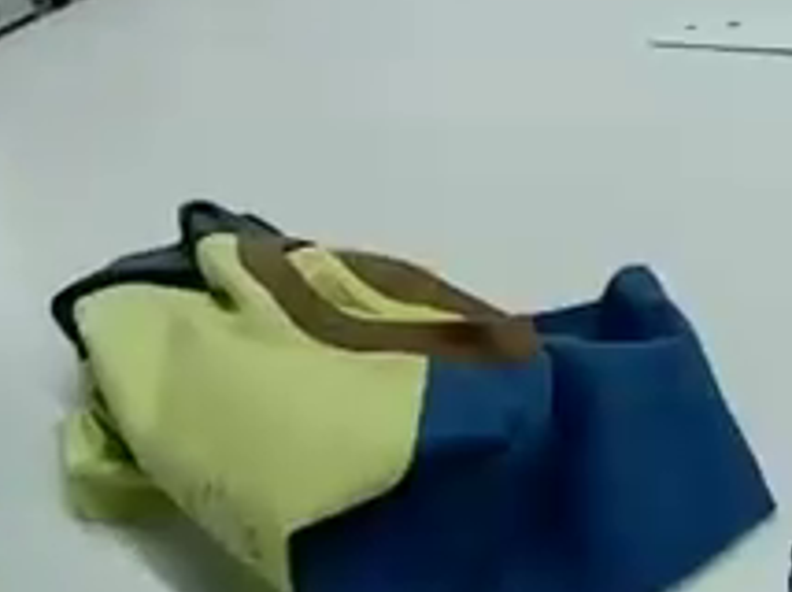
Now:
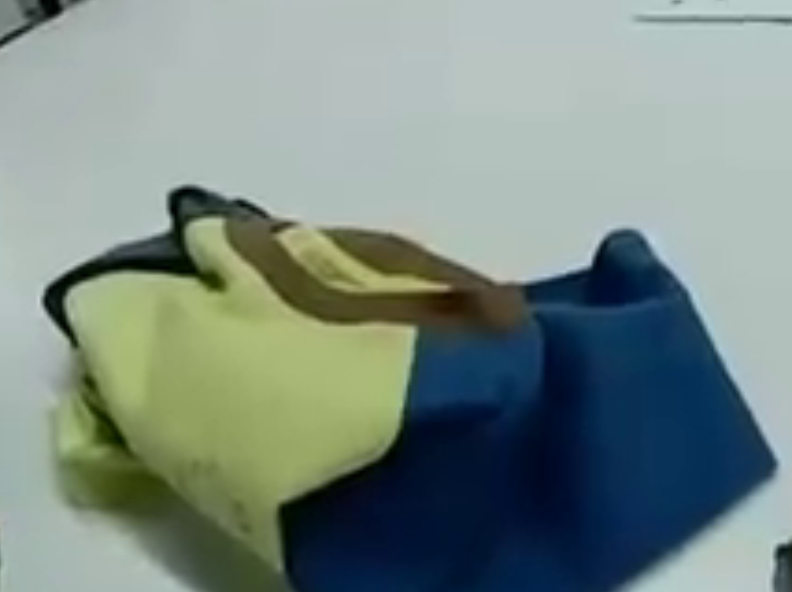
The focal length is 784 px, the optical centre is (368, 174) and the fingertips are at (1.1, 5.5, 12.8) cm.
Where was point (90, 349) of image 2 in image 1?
[100, 363]
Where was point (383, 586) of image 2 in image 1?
out of view
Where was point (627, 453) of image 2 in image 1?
[633, 487]
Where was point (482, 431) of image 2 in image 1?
[493, 463]
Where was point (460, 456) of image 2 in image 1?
[470, 488]
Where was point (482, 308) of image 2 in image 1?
[495, 340]
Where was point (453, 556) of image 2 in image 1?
[460, 586]
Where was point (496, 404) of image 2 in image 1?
[506, 438]
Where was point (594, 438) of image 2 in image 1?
[601, 472]
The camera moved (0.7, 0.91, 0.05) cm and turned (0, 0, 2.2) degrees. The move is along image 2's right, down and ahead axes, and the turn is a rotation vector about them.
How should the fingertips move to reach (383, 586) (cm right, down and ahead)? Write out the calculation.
Same point in image 1: out of view, so can't triangulate
Estimated depth ≈ 19.1 cm
Right of the camera ≈ 0.4 cm
Down from the camera ≈ 11.1 cm
Offset = (right, down, depth) - fingertips = (0.4, 11.1, 19.1) - (1.1, 5.5, 12.8) = (-0.7, 5.6, 6.3) cm
Would the fingertips close on that exact spot? no
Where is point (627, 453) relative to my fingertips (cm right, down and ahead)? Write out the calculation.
Same point in image 1: (633, 487)
Lens distortion: too large to triangulate
Estimated depth ≈ 21.0 cm
Right of the camera ≈ 7.6 cm
Down from the camera ≈ 8.1 cm
Offset = (right, down, depth) - fingertips = (7.6, 8.1, 21.0) - (1.1, 5.5, 12.8) = (6.5, 2.6, 8.2) cm
Would the fingertips close on that exact spot? no
